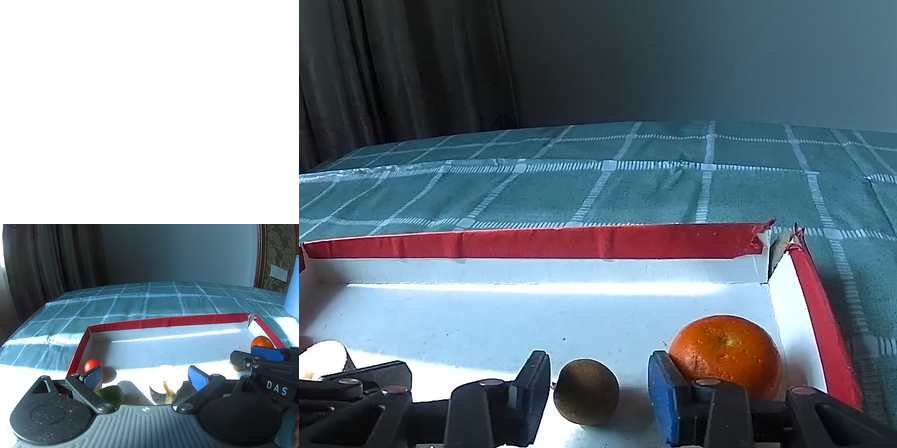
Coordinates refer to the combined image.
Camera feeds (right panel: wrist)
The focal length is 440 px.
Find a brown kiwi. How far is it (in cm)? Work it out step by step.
Position in the image: (588, 391)
Endpoints: (576, 423), (598, 361)
Size in pixels = sqrt((598 - 576)^2 + (423 - 361)^2) = 66 px
Actual size ≈ 2.6 cm
Distance from the camera = focal length * actual size / size in pixels = 440 * 2.6 / 66 = 17.3 cm
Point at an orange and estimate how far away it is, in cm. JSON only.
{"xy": [726, 355], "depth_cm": 15.0}
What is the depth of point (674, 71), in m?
1.00
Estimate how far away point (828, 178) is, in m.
0.34
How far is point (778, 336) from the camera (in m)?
0.19
